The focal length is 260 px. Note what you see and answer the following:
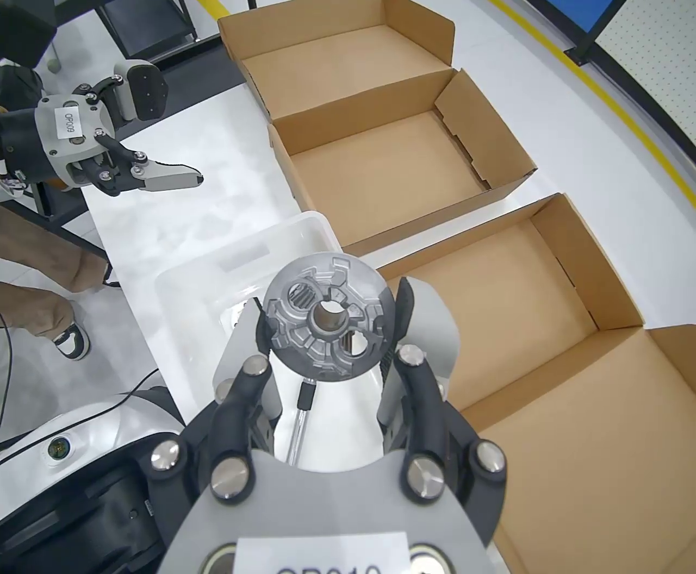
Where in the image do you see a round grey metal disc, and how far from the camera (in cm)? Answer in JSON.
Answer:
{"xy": [327, 318], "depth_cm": 11.1}

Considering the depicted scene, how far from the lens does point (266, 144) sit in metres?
0.42

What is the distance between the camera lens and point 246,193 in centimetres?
39.9

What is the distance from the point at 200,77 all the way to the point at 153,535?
3.002 ft

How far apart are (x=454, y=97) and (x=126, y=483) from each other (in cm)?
96.4

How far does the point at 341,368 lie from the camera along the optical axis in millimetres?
113

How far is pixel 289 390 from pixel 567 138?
680 mm

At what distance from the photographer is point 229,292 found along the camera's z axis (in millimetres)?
361

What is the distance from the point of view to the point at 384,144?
0.44 meters

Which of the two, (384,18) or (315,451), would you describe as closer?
(315,451)

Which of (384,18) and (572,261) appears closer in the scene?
(572,261)

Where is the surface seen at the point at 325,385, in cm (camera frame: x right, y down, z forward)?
(-2.1, 13.7, 34.0)

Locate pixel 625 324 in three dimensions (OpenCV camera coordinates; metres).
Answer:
(0.394, 0.062, 0.337)

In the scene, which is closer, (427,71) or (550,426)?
(550,426)

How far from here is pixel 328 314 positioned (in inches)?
4.35

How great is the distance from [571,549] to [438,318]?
37.2 cm

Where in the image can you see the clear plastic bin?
[190, 272]

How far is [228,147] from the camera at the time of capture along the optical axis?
41.8 cm

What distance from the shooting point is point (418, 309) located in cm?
9.9
